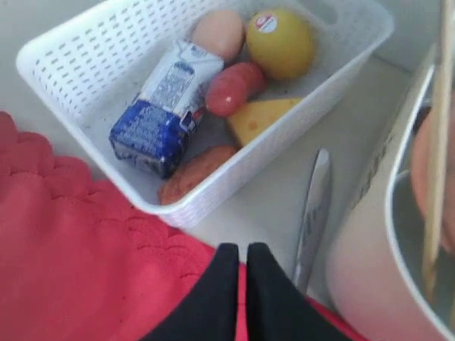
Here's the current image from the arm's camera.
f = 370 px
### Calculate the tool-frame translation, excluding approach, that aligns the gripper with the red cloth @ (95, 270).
It's 9.9cm left and 8.6cm down.

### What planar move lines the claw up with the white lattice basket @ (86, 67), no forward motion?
11.0cm left and 4.4cm up.

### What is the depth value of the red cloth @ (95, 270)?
The red cloth sits about 26.0cm away.

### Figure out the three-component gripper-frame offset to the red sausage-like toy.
Estimate: 0.4cm right, 3.6cm up and 17.3cm forward.

